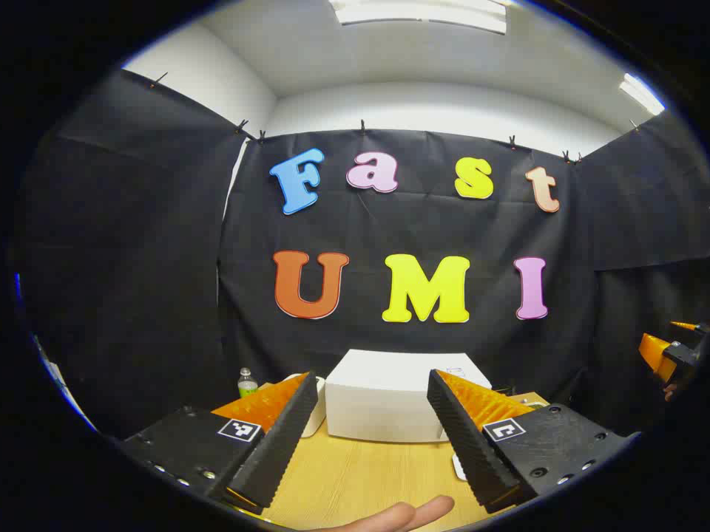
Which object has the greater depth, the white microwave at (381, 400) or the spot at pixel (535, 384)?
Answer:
The spot at pixel (535, 384).
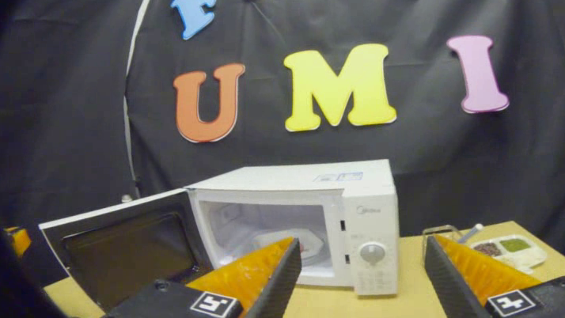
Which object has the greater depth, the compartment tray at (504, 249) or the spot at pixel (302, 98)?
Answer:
The spot at pixel (302, 98).
